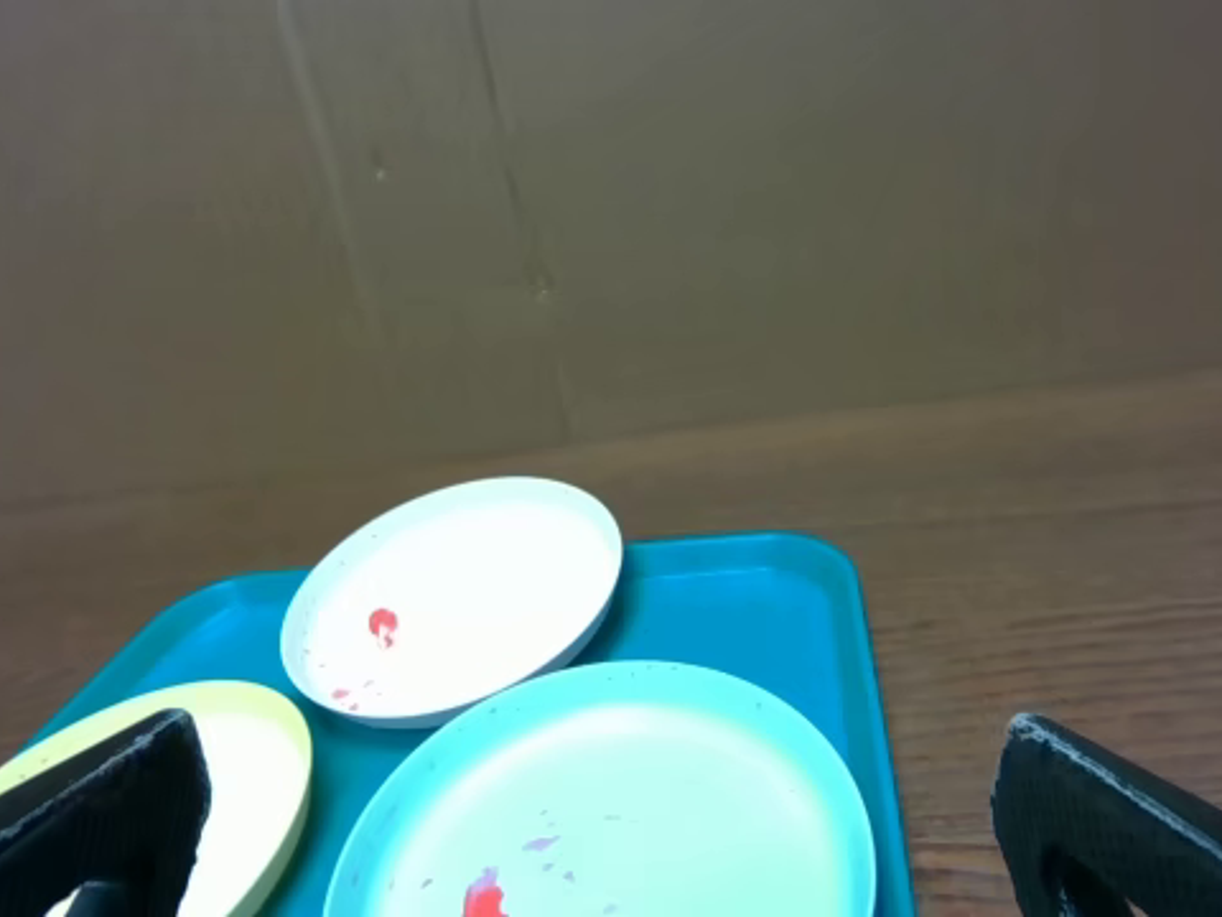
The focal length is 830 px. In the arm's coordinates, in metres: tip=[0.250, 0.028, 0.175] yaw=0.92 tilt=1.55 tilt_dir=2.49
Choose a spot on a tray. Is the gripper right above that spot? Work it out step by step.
Tray: pixel (737, 602)
Where the gripper would land: below the image
Gap right in the image ≈ 0.034 m
Gap up in the image ≈ 0.279 m
Image right, in the arm's axes = (cos(yaw), sin(yaw)) = (cos(0.92), sin(0.92)) = (0.606, 0.796)
Image up, in the arm's axes = (-sin(yaw), cos(yaw)) = (-0.796, 0.606)
Move = gap right * image right + gap up * image up = 0.034 * (0.606, 0.796) + 0.279 * (-0.796, 0.606) = (-0.201, 0.196) m
New position = tip + move = (0.250, 0.028) + (-0.201, 0.196) = (0.049, 0.224) m
Distance to move = sqrt((-0.201)^2 + 0.196^2) = 0.281 m
Lined up (within 0.02 m)? 0.281 >= 0.02, so no
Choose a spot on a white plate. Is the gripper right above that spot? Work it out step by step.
White plate: pixel (454, 602)
Where the gripper would land: below the image
Gap right in the image ≈ -0.120 m
Gap up in the image ≈ 0.316 m
Image right, in the arm's axes = (cos(yaw), sin(yaw)) = (cos(0.92), sin(0.92)) = (0.606, 0.796)
Image up, in the arm's axes = (-sin(yaw), cos(yaw)) = (-0.796, 0.606)
Move = gap right * image right + gap up * image up = -0.120 * (0.606, 0.796) + 0.316 * (-0.796, 0.606) = (-0.324, 0.096) m
New position = tip + move = (0.250, 0.028) + (-0.324, 0.096) = (-0.074, 0.124) m
Distance to move = sqrt((-0.324)^2 + 0.096^2) = 0.338 m
Lined up (within 0.02 m)? 0.338 >= 0.02, so no
